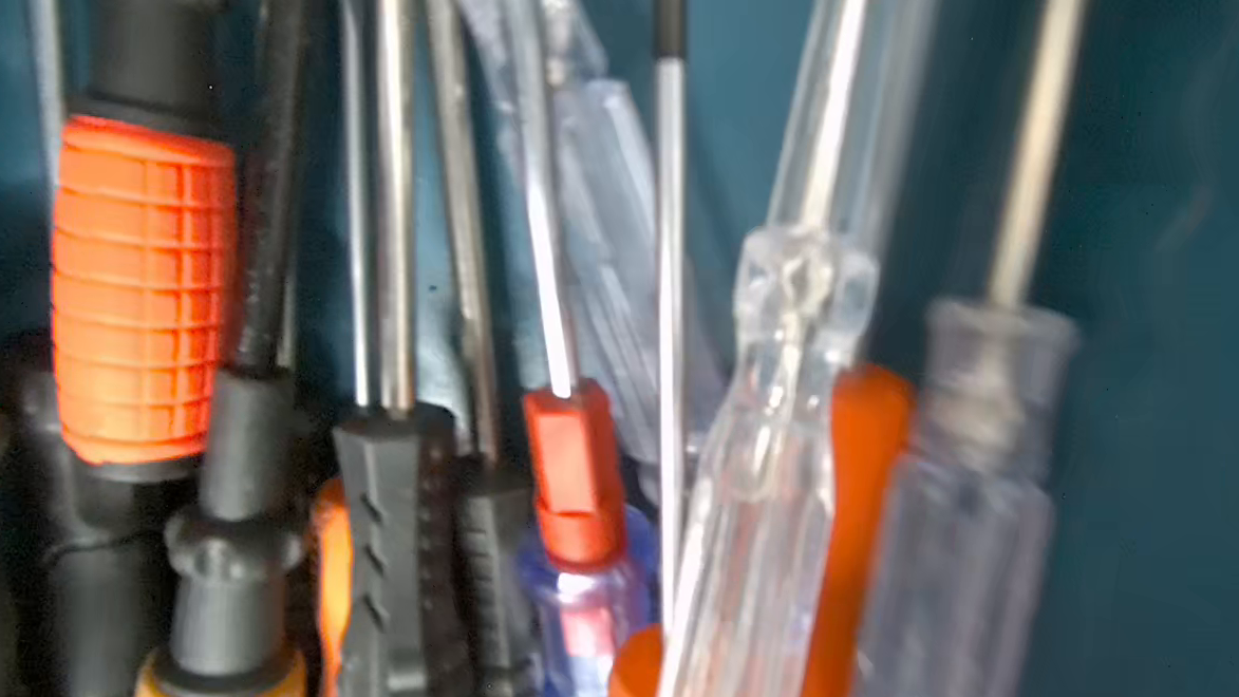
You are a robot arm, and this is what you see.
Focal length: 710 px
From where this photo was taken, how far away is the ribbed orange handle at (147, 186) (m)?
0.083 m
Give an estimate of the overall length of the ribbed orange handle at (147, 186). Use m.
0.040 m
